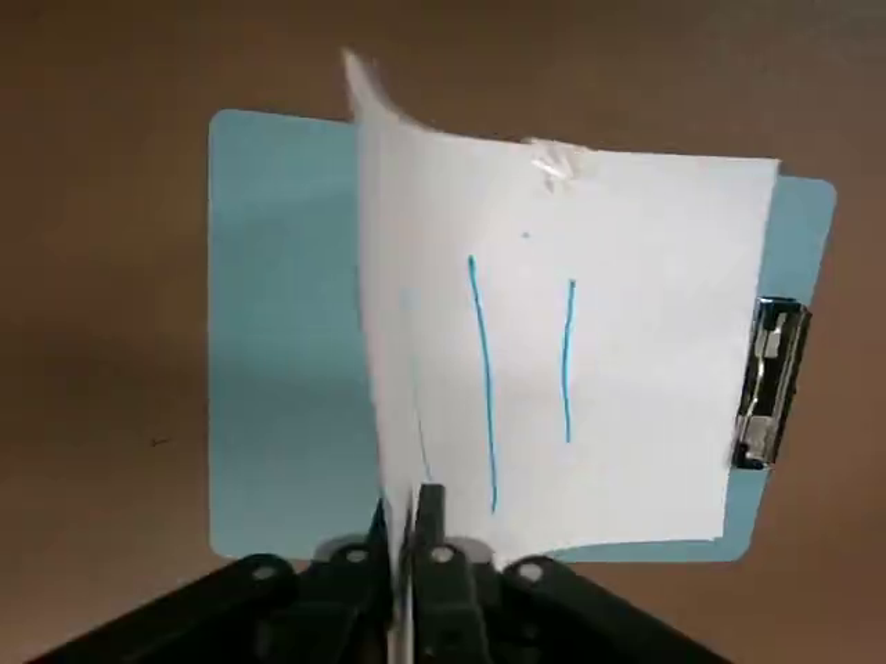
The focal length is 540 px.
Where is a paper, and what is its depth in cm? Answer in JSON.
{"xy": [582, 347], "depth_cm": 27.6}
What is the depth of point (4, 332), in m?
0.243
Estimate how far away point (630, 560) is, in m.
0.315
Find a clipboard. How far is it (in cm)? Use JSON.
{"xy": [284, 347], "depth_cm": 26.1}
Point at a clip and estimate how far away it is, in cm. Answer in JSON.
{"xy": [771, 381], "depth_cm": 29.5}
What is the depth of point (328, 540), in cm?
28.9
